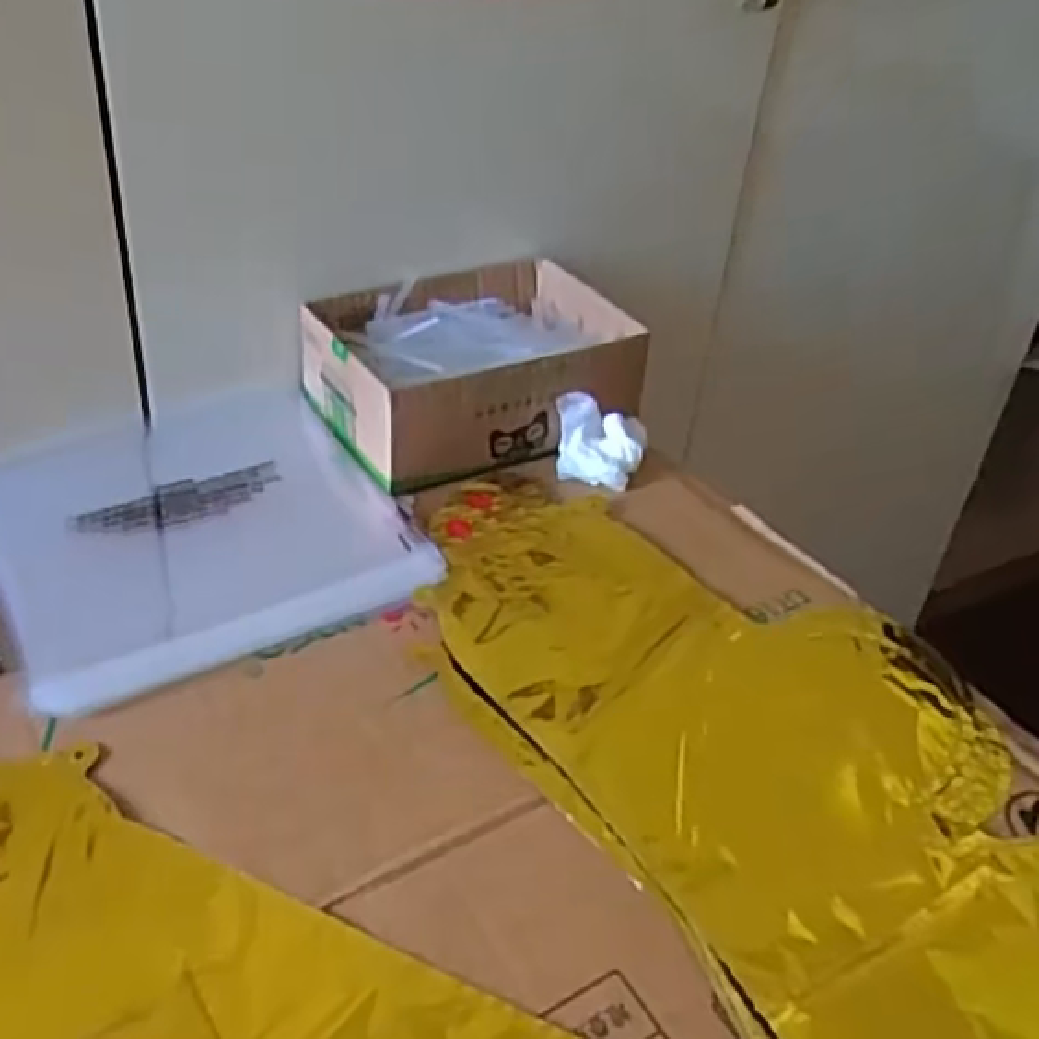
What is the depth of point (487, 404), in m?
0.651
